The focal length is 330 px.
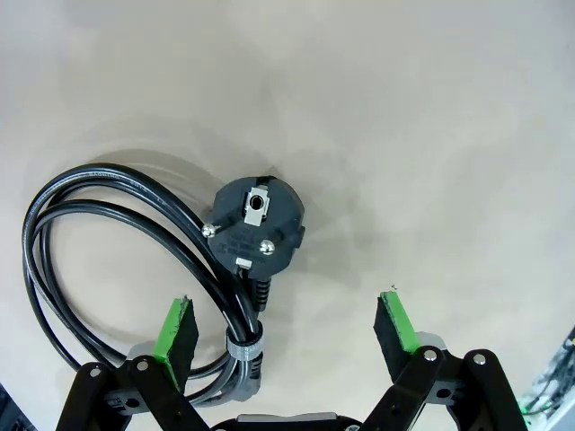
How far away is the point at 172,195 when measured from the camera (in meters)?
0.129

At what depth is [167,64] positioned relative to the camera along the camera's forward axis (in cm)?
12.0

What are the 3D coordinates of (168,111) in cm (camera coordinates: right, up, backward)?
(-5.1, 4.7, -12.9)

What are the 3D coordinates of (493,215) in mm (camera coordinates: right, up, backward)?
(110, 3, -149)

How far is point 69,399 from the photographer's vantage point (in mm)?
73

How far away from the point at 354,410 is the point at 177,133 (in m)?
0.231

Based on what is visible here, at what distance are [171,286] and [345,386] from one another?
138mm

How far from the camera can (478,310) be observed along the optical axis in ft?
0.584

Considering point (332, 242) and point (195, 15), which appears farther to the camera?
point (332, 242)

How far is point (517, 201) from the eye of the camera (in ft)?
0.477

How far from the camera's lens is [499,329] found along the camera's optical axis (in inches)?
7.36

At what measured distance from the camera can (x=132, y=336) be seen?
0.188 meters

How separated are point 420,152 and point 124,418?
0.163 meters

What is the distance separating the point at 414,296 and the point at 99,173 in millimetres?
173

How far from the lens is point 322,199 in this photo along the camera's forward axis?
0.481ft

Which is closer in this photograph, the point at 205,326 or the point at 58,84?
the point at 58,84

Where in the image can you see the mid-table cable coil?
(91, 192)

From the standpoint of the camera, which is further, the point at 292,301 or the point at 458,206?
the point at 292,301
